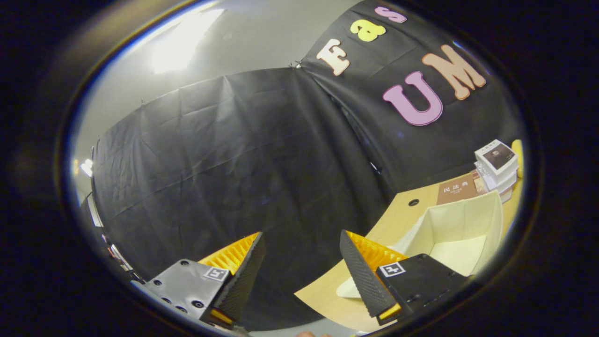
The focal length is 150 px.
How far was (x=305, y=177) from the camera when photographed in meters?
0.758

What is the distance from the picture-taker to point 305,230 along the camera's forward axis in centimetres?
67.6

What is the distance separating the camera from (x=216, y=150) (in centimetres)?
60.6

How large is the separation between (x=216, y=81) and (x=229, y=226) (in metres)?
0.975

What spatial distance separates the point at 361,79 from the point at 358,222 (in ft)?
3.523

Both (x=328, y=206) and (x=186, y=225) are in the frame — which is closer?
(x=186, y=225)

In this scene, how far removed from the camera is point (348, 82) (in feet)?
2.944

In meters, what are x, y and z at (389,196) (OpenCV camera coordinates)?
(0.583, 0.174, 0.922)

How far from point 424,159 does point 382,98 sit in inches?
20.40

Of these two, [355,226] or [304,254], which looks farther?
[355,226]

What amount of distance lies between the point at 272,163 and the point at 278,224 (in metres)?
0.319

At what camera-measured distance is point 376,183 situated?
895 mm

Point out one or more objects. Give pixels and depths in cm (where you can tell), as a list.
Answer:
- brown book (456, 189)
- white storage box (461, 224)
- wooden table (398, 215): 59.1 cm

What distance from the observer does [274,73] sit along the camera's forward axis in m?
0.904

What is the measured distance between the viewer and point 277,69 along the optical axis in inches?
36.72

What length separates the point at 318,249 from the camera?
666mm

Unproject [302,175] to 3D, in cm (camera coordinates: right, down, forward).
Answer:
(-0.9, 0.5, 75.5)

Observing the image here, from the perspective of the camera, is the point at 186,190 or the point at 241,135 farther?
the point at 241,135
